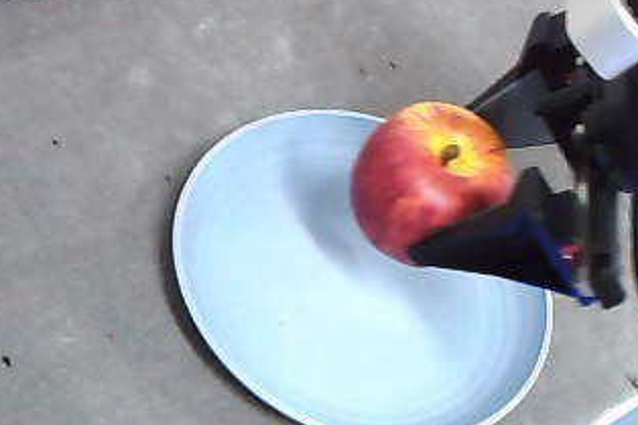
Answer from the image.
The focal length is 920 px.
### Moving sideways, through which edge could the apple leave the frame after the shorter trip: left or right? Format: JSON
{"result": "right"}

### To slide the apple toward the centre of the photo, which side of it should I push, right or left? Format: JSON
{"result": "right"}

